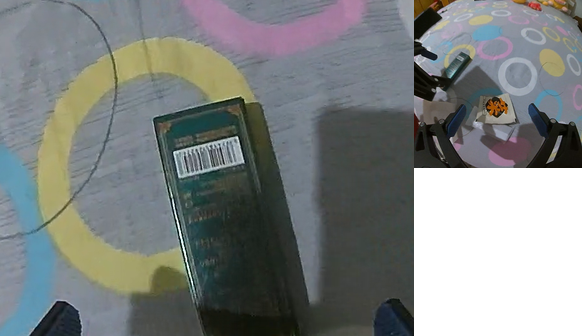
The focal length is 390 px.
Need depth of pixel 180,129 from the camera. Round it. Reply in plain English. -> About 14 cm.
Estimate how far from the lens pixel 79,203 is. Round it. Reply in plain English. -> I'd estimate 15 cm.
How far from the camera would you say pixel 387,258 is? Round it. Reply in plain English. -> 14 cm.
distance camera pixel 177,305
Round it. Reply in plain English. -> Somewhere near 15 cm.
distance camera pixel 96,278
Round it. Reply in plain English. -> Roughly 15 cm.
From this vantage point, how far off is pixel 161,115? Round it. Reply in plain English. -> 16 cm.
How far is it from pixel 412,200 over to pixel 177,305? Round it. Reply in plain English. -> That's roughly 11 cm.
